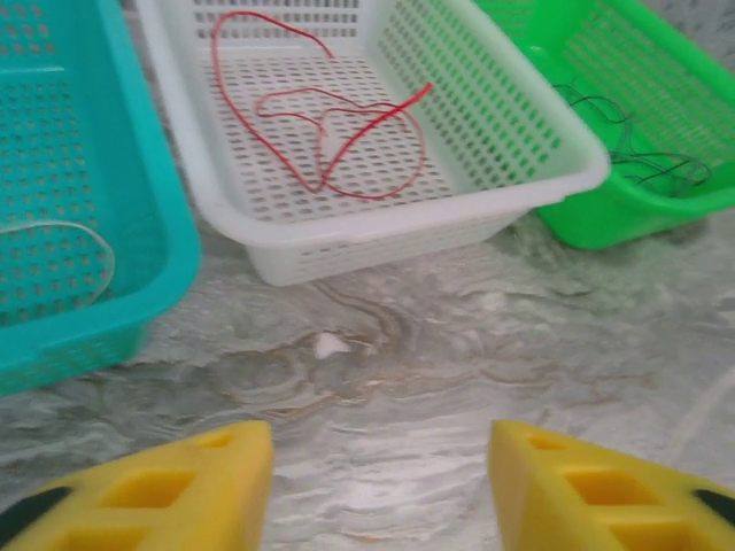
Operator: On screen, must the marbled grey table covering located at [381, 372] move down or up to reach the teal basket located at [85, 155]?
Robot: up
Operator: The white basket located at [511, 152] stays where it is. Does the marbled grey table covering located at [381, 372] need to be moved left or right to reach it?
Robot: right
Operator: Which way, left or right, should the teal basket located at [85, 155] be dragged across the image to reach the marbled grey table covering located at [381, 372]?
Robot: right
